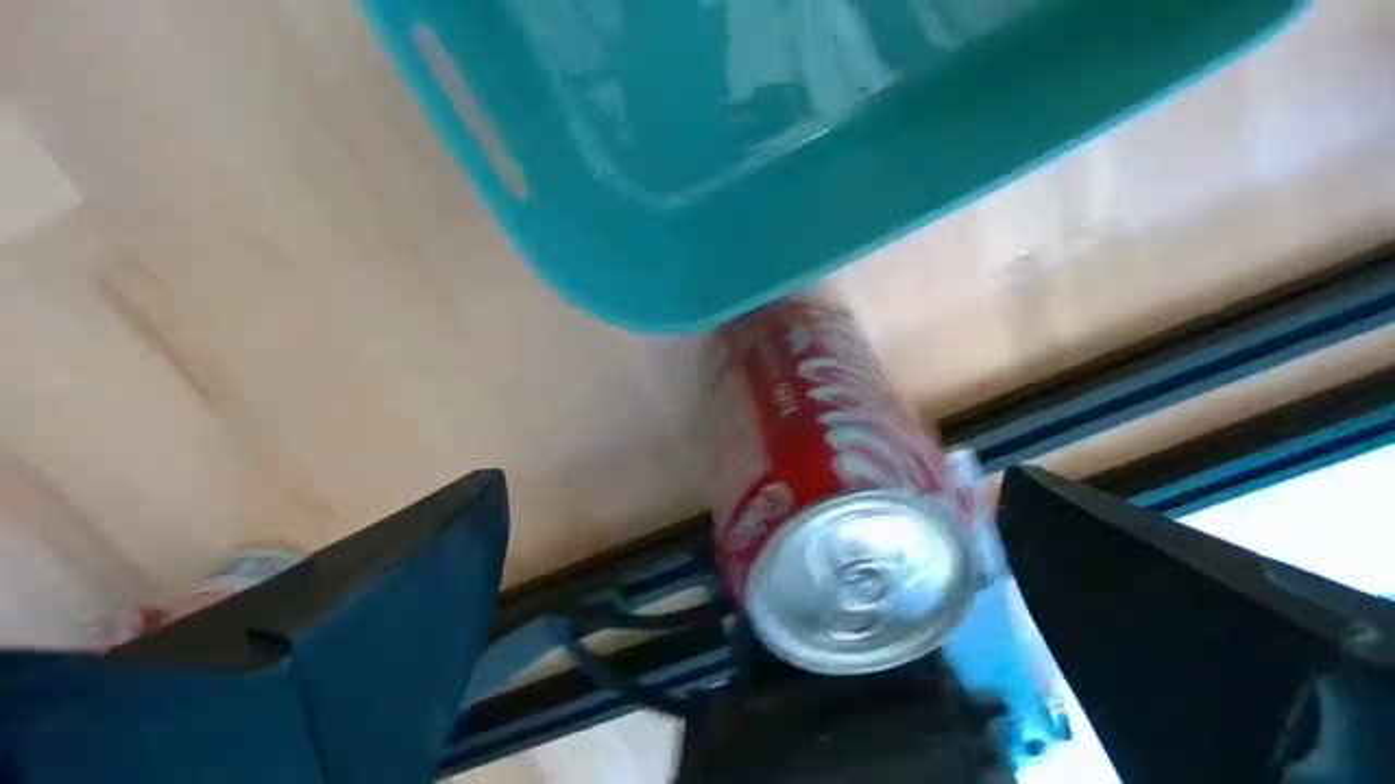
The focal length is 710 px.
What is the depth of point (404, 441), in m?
0.280
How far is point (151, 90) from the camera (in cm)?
22.7
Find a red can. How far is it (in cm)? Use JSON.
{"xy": [844, 508], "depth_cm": 15.8}
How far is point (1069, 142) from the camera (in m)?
0.175
